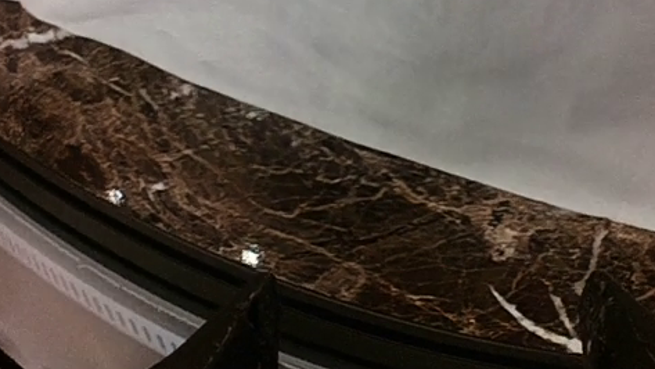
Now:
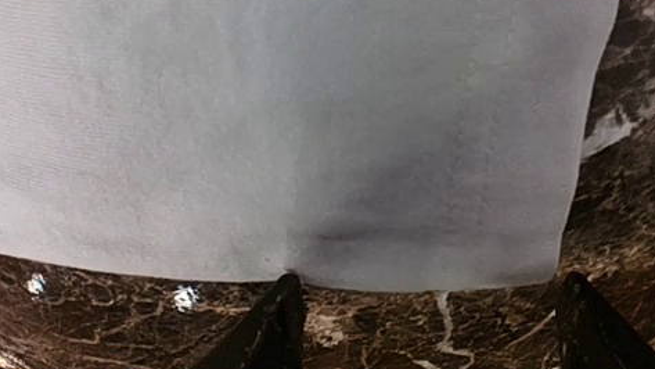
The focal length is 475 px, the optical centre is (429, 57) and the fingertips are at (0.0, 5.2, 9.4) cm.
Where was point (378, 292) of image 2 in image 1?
[561, 214]
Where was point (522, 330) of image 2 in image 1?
[639, 291]
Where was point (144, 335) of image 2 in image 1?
[346, 217]
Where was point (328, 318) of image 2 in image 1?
[511, 232]
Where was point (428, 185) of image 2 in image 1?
[628, 133]
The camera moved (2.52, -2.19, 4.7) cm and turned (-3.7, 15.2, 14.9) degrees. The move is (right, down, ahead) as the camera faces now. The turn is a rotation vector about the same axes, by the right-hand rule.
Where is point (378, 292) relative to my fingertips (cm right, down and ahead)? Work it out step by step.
Same point in image 1: (561, 214)
Lens distortion: too large to triangulate
Depth ≈ 10.3 cm
Right of the camera ≈ -1.2 cm
Down from the camera ≈ 5.5 cm
From the fingertips = (right, down, depth) − fingertips = (-1.2, 5.5, 10.3) − (0.0, 5.2, 9.4) = (-1.2, 0.3, 0.9) cm
Would closing now pinch that exact spot? maybe
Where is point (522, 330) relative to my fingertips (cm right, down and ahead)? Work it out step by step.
Same point in image 1: (639, 291)
Lens distortion: large, but it mostly cancels out here
Without the rotation = (639, 291) rotated by (3.7, -15.2, -14.9) degrees = (541, 197)
Parallax in y = 197 − 330 = -133 px
Pixels from centre = 197 − 57 = 140 px
Depth = (focal length × move down − pixels from centre × move ahead) / parallax = (475 × (-2.19) − 140 × 4.7) / (-133) = (-1040.25 − 658) / (-133) = -1698.25 / (-133) = 12.8 cm
Right of the camera ≈ 2.9 cm
Down from the camera ≈ 8.4 cm
From the fingertips = (right, down, depth) − fingertips = (2.9, 8.4, 12.8) − (0.0, 5.2, 9.4) = (2.9, 3.2, 3.4) cm
Would closing now pinch that exact spot? no
